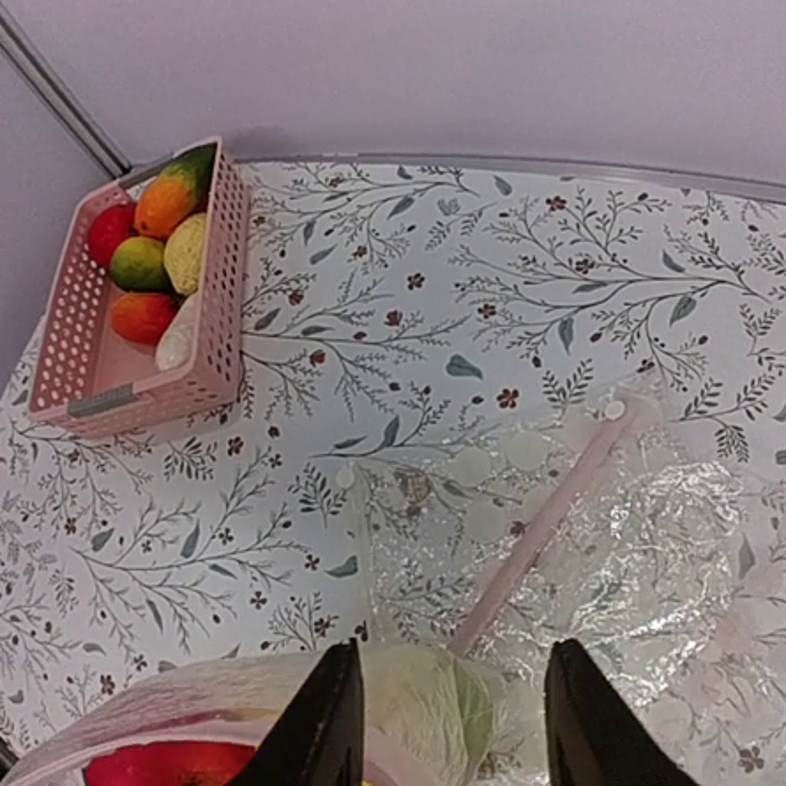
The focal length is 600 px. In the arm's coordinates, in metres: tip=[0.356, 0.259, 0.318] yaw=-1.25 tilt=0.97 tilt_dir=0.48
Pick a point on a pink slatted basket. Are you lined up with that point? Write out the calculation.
Pink slatted basket: at (138, 396)
Spot straight below the gripper: (561, 663)
Gap right in the image ≈ -0.315 m
Gap up in the image ≈ 0.199 m
Image right, in the arm's axes = (cos(yaw), sin(yaw)) = (cos(-1.25), sin(-1.25)) = (0.315, -0.949)
Image up, in the arm's axes = (-sin(yaw), cos(yaw)) = (0.949, 0.315)
Move = gap right * image right + gap up * image up = -0.315 * (0.315, -0.949) + 0.199 * (0.949, 0.315) = (0.090, 0.362) m
Target = tip + move = (0.356, 0.259) + (0.090, 0.362) = (0.446, 0.621) m
Length of the move = sqrt(0.090^2 + 0.362^2) = 0.373 m
Lined up (within 0.02 m)? 0.373 >= 0.02, so no
